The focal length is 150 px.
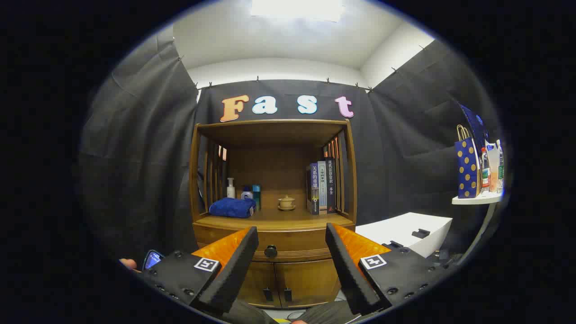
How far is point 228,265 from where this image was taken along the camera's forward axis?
0.220 ft

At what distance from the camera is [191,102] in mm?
1137

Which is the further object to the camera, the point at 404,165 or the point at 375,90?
the point at 375,90

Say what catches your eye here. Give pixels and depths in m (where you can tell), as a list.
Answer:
- white shelf (476, 199)
- navy gift bag (467, 168)
- deep blue folded cloth (232, 208): 0.553 m
- dark round knob (270, 251): 0.368 m
- countertop (269, 220): 0.538 m

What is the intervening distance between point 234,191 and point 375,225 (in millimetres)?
827

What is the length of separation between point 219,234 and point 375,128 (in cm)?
164.8

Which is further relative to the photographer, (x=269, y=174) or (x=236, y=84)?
(x=236, y=84)

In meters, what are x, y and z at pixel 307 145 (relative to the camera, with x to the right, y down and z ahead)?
(0.084, -0.145, 0.819)

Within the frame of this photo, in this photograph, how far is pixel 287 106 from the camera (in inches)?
50.35

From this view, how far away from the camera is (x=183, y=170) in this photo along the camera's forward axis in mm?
1066

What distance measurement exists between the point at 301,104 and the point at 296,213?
3.766ft

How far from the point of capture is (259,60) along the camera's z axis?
1542 mm

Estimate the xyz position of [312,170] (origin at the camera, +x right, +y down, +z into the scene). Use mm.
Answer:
(86, 12, 637)

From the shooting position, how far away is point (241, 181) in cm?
81.0

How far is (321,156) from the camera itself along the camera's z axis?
33.84 inches

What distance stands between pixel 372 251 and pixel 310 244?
1.399 feet

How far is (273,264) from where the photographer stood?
1.347 feet

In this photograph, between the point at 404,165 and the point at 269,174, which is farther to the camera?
the point at 404,165
